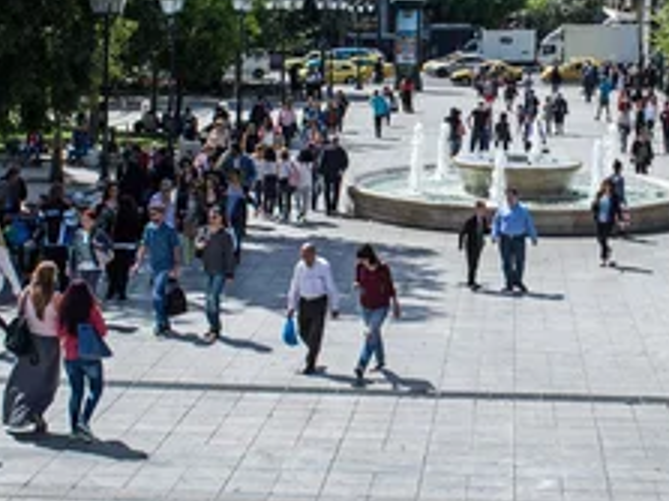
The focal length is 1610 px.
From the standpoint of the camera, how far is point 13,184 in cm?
2318

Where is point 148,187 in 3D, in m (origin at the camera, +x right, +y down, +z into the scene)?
(-2.83, -0.99, 25.42)

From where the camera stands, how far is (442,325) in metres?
19.6

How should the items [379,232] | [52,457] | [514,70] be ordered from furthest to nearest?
[514,70] > [379,232] > [52,457]

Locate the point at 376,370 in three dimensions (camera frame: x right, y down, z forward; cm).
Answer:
(45, 124, 1703)

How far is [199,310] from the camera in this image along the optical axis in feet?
68.1

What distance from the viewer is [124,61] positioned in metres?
42.5

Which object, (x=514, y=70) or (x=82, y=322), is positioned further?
(x=514, y=70)

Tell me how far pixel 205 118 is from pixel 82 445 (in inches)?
1497

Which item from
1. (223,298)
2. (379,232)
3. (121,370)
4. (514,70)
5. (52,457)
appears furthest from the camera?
(514,70)

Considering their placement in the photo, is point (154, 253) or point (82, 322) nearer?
point (82, 322)

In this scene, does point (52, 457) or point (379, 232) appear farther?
point (379, 232)

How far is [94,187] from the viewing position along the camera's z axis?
32652mm

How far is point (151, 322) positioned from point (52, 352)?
559 centimetres

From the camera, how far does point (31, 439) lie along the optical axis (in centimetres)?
1432

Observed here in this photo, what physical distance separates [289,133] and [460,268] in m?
14.4

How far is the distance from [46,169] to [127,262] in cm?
1650

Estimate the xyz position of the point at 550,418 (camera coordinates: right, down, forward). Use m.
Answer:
(2.01, 1.57, 15.10)

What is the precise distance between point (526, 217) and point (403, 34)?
45375mm

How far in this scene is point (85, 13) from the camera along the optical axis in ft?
90.9

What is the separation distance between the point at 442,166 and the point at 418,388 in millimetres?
19128

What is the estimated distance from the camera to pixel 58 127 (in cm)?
2841

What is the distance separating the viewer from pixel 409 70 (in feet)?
211
